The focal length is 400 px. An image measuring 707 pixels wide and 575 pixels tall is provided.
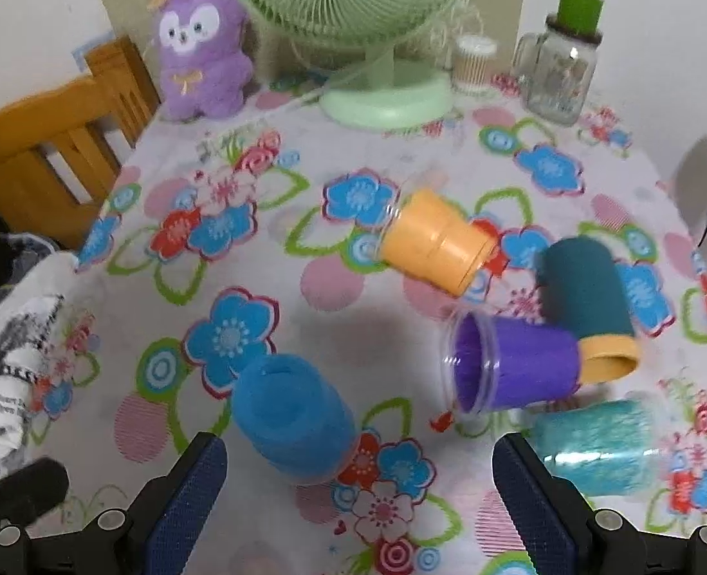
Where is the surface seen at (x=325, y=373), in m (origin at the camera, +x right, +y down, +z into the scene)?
(-0.021, 0.063, 0.290)

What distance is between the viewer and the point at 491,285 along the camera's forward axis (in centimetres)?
32.0

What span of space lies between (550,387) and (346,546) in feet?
0.558

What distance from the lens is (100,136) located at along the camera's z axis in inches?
23.18

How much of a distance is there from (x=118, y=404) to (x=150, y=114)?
0.472m

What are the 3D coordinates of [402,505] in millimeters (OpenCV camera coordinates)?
(33, 144, 234)

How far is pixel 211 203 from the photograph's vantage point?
40.1 cm

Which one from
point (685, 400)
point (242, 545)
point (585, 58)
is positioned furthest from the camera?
point (585, 58)

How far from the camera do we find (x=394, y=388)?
11.00 inches

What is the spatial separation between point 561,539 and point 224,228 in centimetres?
37.7

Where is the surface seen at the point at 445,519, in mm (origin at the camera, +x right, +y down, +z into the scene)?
(62, 153, 225)

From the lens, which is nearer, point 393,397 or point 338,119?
point 393,397

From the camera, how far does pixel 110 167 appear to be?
2.079 feet

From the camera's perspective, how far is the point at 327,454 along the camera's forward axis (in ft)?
0.705

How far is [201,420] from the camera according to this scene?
0.905 feet

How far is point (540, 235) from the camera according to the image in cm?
34.7

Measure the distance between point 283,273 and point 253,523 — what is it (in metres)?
0.205

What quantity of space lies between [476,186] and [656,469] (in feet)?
1.007

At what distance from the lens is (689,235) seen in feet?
1.125

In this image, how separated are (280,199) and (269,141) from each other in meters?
0.110

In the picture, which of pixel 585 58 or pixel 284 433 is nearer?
pixel 284 433

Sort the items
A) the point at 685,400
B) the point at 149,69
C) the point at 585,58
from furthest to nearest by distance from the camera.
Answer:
the point at 149,69, the point at 585,58, the point at 685,400

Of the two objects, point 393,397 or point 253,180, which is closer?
point 393,397
